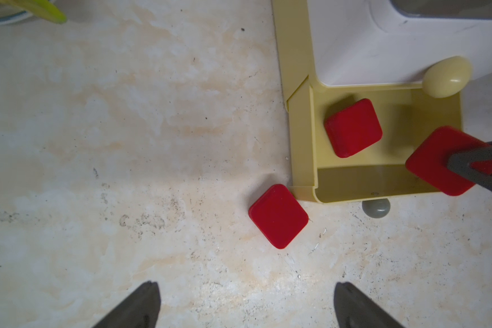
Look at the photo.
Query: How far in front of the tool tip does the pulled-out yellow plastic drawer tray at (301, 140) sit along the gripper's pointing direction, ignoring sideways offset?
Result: 14.1 cm
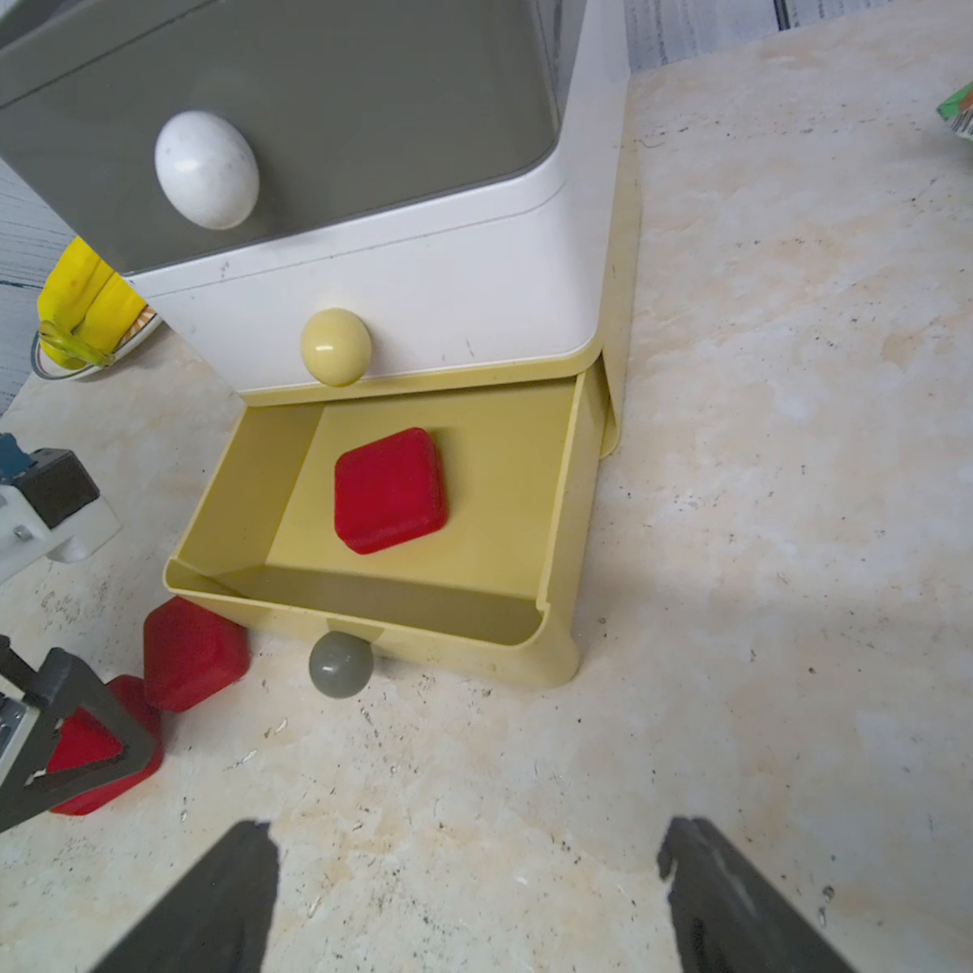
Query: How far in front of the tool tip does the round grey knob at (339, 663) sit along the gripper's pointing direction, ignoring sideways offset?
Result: 12.0 cm
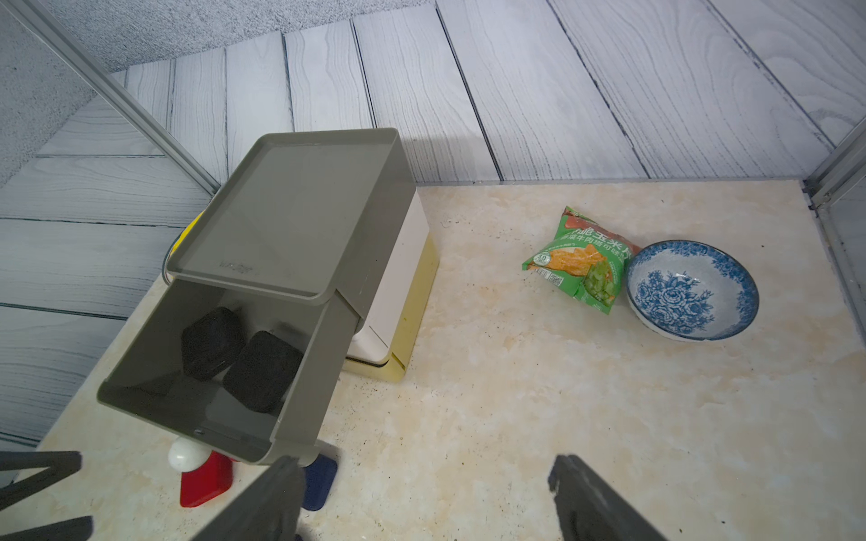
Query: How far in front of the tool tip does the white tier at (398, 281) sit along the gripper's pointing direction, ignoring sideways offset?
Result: 26.2 cm
